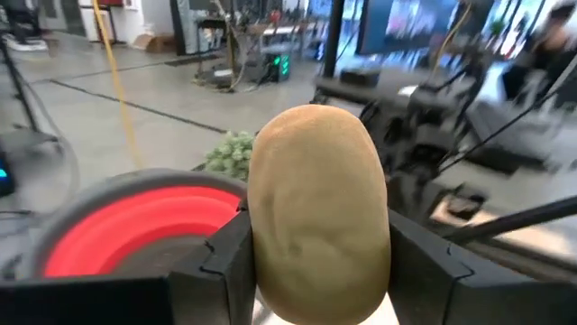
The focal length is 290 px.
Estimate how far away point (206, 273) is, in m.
0.06
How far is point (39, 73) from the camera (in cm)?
409.8
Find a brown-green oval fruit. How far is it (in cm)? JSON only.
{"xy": [319, 218], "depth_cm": 8.1}
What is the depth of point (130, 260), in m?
0.31
